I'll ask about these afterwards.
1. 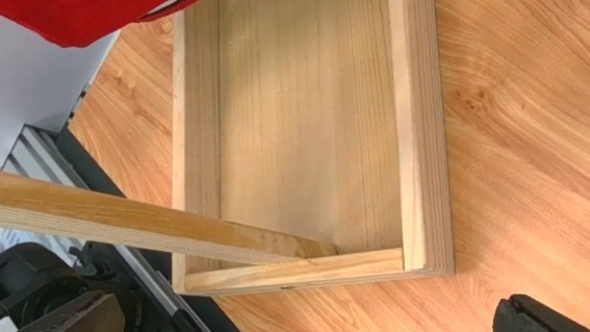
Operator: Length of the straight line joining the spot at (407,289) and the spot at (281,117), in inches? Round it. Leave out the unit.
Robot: 8
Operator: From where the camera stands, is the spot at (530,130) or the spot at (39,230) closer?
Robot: spot at (39,230)
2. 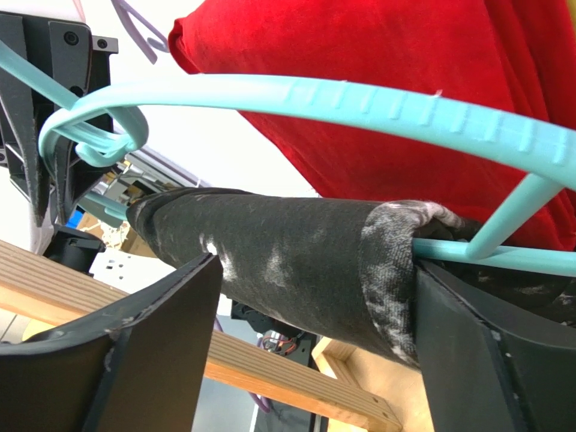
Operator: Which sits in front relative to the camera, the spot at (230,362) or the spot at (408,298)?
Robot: spot at (408,298)
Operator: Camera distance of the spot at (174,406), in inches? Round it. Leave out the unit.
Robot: 4
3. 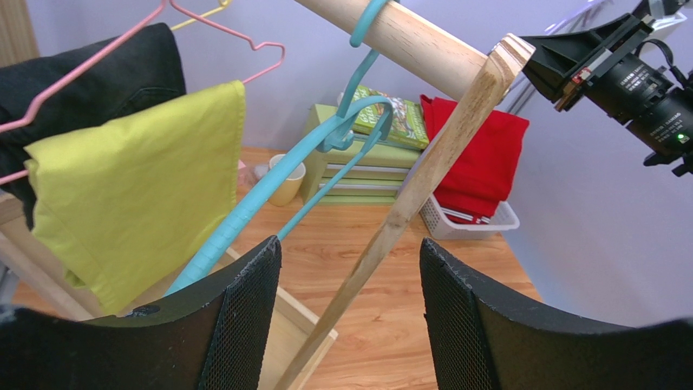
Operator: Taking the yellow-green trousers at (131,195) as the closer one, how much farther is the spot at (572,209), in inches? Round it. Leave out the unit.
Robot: 22
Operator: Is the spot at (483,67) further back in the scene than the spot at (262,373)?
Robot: no
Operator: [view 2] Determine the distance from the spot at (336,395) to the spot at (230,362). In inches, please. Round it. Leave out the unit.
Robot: 5
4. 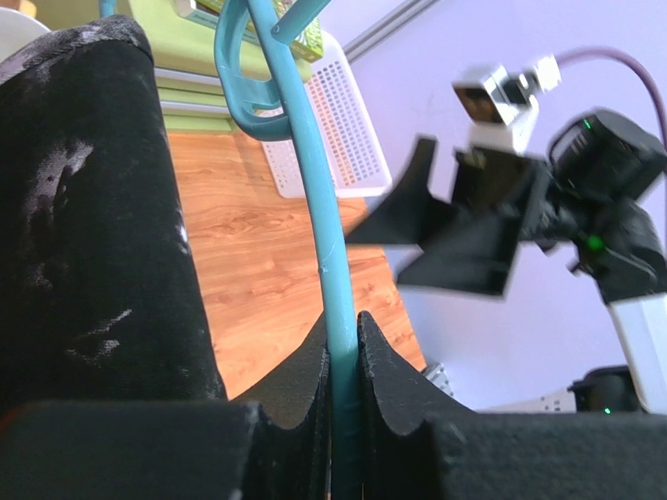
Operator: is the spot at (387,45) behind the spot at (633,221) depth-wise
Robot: yes
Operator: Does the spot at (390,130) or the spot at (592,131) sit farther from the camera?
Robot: spot at (390,130)
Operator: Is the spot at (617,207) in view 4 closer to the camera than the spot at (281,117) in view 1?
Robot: yes
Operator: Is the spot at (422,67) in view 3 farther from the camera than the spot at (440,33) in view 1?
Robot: no
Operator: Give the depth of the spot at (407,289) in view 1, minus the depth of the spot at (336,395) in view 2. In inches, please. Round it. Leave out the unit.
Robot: 5
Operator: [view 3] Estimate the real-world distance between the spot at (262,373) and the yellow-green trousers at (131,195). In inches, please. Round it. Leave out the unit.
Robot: 14
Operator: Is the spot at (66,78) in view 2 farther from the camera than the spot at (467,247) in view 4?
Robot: no
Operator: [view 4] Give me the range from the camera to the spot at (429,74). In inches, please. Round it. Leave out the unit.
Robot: 37
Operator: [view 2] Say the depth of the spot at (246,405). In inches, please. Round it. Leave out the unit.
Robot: 25
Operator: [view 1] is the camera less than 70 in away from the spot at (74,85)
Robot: yes
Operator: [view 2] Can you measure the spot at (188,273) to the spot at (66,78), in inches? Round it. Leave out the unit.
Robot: 8
